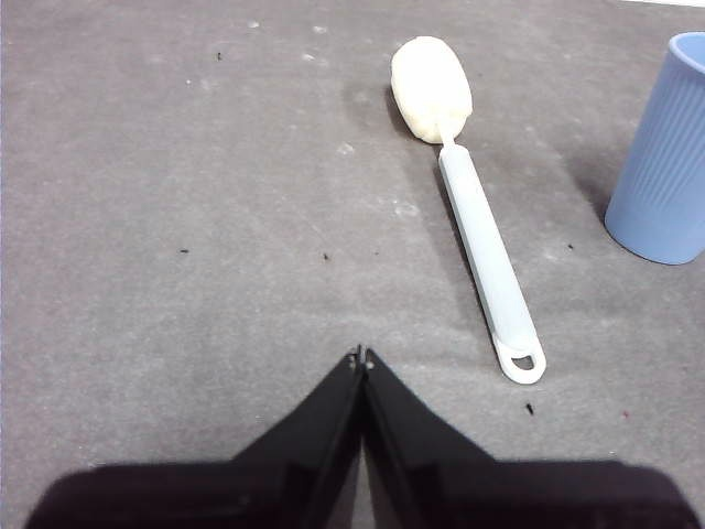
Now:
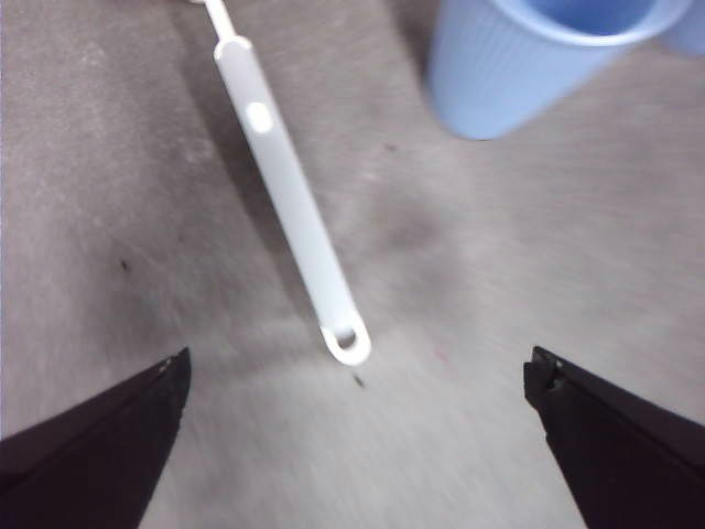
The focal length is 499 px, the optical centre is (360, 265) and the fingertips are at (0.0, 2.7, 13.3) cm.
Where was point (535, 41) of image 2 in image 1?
out of view
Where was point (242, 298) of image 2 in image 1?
[420, 304]
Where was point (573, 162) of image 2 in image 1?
out of view
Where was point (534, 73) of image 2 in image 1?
out of view
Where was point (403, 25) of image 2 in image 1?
[584, 185]
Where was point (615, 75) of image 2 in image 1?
out of view
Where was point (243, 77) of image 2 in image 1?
[459, 168]
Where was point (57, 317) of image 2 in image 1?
[259, 272]
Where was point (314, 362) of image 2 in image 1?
[482, 373]
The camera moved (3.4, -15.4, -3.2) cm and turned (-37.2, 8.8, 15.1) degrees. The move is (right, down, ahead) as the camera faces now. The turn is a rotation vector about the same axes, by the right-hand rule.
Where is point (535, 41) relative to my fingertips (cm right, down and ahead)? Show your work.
In image 1: out of view, so can't triangulate
Depth by eye ≈ 16.7 cm
Right of the camera = (x - centre x) × depth / focal length = (535 - 360) × 16.7 / 499 = 5.9 cm
Down from the camera = (y - centre y) × depth / focal length = (41 - 265) × 16.7 / 499 = -7.5 cm
From the fingertips = (right, down, depth) - fingertips = (5.9, -7.5, 16.7) - (0.0, 2.7, 13.3) = (5.9, -10.2, 3.4) cm
Between the fingers? no
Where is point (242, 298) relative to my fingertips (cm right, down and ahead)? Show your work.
In image 1: (420, 304)
Lens distortion: small
Corrected for the turn = (420, 304) rotated by (37.2, -8.8, -15.1) degrees = (305, -61)
Parallax in y = -61 - 298 = -359 px
Pixels from centre = -61 - 265 = -326 px
Depth = (focal length × move down - pixels from centre × move ahead) / parallax = (499 × (-15.4) - (-326) × (-3.2)) / (-359) = (-7684.6 - 1043.2) / (-359) = -8727.8 / (-359) = 24.3 cm
Right of the camera = (x - centre x) × depth / focal length = (242 - 360) × 24.3 / 499 = -5.7 cm
Down from the camera = (y - centre y) × depth / focal length = (298 - 265) × 24.3 / 499 = 1.6 cm
From the fingertips = (right, down, depth) - fingertips = (-5.7, 1.6, 24.3) - (0.0, 2.7, 13.3) = (-5.7, -1.1, 11.0) cm
Between the fingers? no
